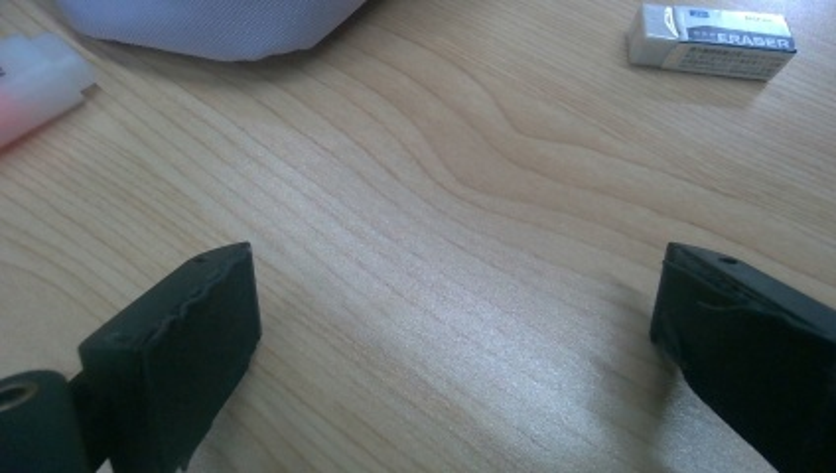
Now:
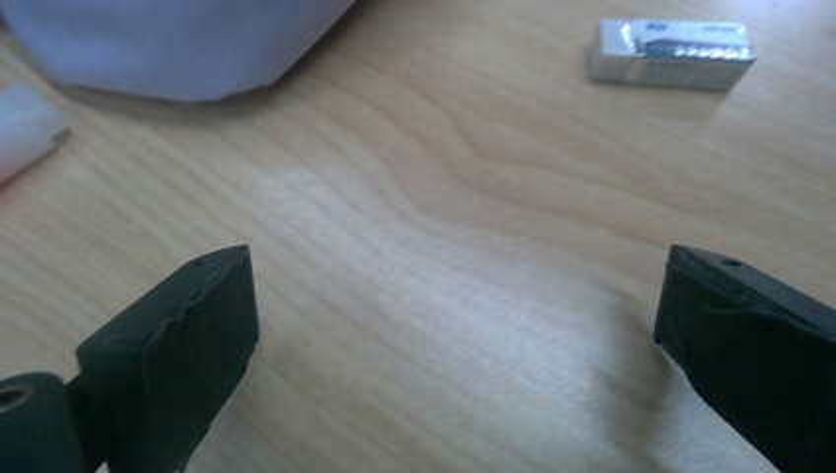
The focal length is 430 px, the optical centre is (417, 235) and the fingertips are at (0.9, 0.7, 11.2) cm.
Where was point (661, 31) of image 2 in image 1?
[703, 18]
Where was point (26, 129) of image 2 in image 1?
[57, 77]
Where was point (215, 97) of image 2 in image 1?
[251, 58]
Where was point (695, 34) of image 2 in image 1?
[736, 23]
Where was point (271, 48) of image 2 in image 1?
[313, 10]
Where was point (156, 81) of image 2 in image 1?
[193, 38]
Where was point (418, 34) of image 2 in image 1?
[456, 11]
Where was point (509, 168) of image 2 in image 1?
[549, 145]
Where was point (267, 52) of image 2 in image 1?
[308, 15]
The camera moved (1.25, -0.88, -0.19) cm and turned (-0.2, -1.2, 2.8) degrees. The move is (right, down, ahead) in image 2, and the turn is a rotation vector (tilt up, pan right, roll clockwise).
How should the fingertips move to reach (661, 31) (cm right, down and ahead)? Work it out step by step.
In image 1: (703, 18)
Lens distortion: small
With the camera's turn undone = (703, 18) rotated by (0.2, 1.2, -2.8) degrees = (705, -1)
Shift in x = 705 - 661 = 44 px
Pixels from centre = 705 - 417 = 288 px
Depth = (focal length * move right - pixels from centre * move ahead) / shift = (430 * 1.25 - 288 * (-0.19)) / 44 = (537.5 - (-54.72)) / 44 = 592.22 / 44 = 13.5 cm
Right of the camera = (x - centre x) * depth / focal length = (661 - 417) * 13.5 / 430 = 7.7 cm
Down from the camera = (y - centre y) * depth / focal length = (31 - 235) * 13.5 / 430 = -6.4 cm
Offset = (right, down, depth) - fingertips = (7.7, -6.4, 13.5) - (0.9, 0.7, 11.2) = (6.8, -7.1, 2.3) cm
Would the fingertips close on that exact spot? no
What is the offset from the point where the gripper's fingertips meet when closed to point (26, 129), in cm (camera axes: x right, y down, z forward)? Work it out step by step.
In image 1: (57, 77)
Lens distortion: small
With the camera's turn undone = (57, 77) rotated by (0.2, 1.2, -2.8) degrees = (64, 95)
Shift in x = 64 - 26 = 38 px
Pixels from centre = 64 - 417 = -353 px
Depth = (focal length * move right - pixels from centre * move ahead) / shift = (430 * 1.25 - (-353) * (-0.19)) / 38 = (537.5 - 67.07) / 38 = 470.43 / 38 = 12.4 cm
Right of the camera = (x - centre x) * depth / focal length = (26 - 417) * 12.4 / 430 = -11.3 cm
Down from the camera = (y - centre y) * depth / focal length = (129 - 235) * 12.4 / 430 = -3.1 cm
Offset = (right, down, depth) - fingertips = (-11.3, -3.1, 12.4) - (0.9, 0.7, 11.2) = (-12.2, -3.8, 1.2) cm
Would the fingertips close on that exact spot? no
